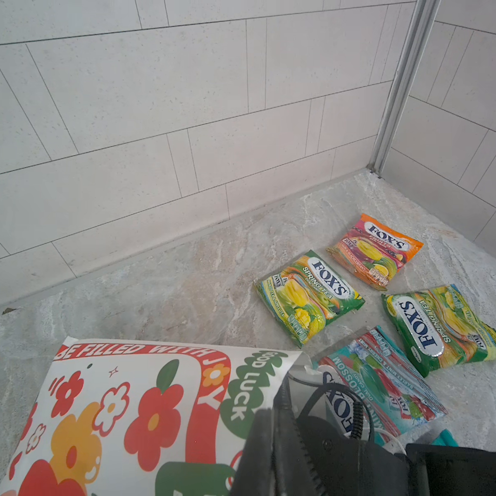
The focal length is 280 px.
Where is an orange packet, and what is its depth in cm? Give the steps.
Location: (372, 250)
Opposite edges: (352, 228), (400, 269)
Size in the image = √((400 - 352)² + (269 - 228)²) = 63 px
True size ≈ 11.7 cm
Depth = focal length × true size / size in the image = 280 × 11.7 / 63 = 52.0 cm
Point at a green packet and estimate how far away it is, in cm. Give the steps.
Location: (306, 295)
Opposite edges: (290, 265), (329, 323)
Size in the image = √((329 - 290)² + (323 - 265)²) = 70 px
True size ≈ 11.6 cm
Depth = focal length × true size / size in the image = 280 × 11.6 / 70 = 46.4 cm
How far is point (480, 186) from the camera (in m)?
0.61
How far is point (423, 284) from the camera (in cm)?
52.2
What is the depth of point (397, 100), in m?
0.68
